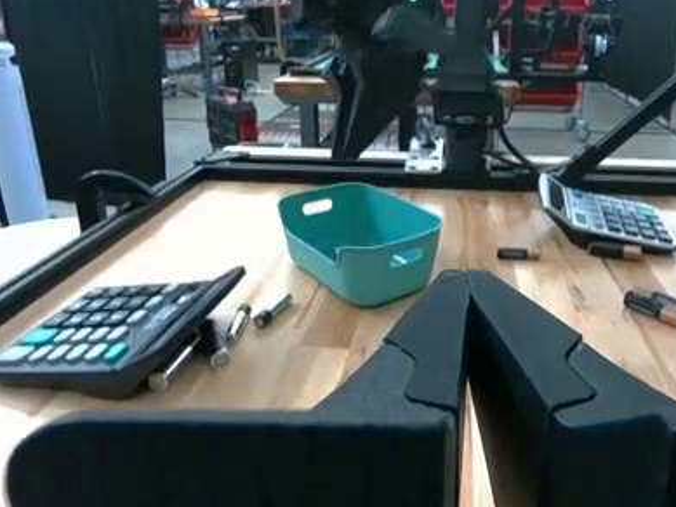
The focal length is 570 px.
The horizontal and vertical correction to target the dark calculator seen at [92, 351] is 221 mm left and 160 mm down.
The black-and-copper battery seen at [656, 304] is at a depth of 454 mm.
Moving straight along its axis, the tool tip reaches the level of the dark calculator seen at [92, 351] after 208 mm.
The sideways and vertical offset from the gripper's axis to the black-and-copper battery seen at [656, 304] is 180 mm right and 179 mm down.
